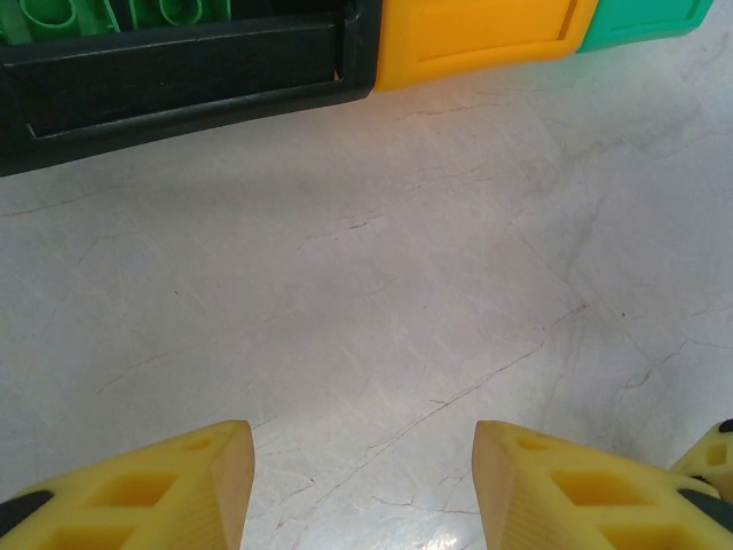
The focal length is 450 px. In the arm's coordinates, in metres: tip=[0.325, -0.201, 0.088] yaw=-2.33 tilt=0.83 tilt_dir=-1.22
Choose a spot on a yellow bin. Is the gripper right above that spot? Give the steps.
Yellow bin: at (433, 39)
Spot straight below the gripper: (276, 429)
Error right in the image ≈ 0.040 m
Error up in the image ≈ 0.135 m
Image right, in the arm's axes = (cos(yaw), sin(yaw)) = (cos(-2.33), sin(-2.33)) = (-0.688, -0.725)
Image up, in the arm's axes = (-sin(yaw), cos(yaw)) = (0.725, -0.688)
Move = error right · image right + error up · image up = 0.040 · (-0.688, -0.725) + 0.135 · (0.725, -0.688) = (0.070, -0.122) m
Goal = tip + move = (0.325, -0.201) + (0.070, -0.122) = (0.395, -0.323) m
Distance to move = √(0.070² + (-0.122)²) = 0.141 m
Lined up (within 0.02 m)? 0.141 ≥ 0.02, so no
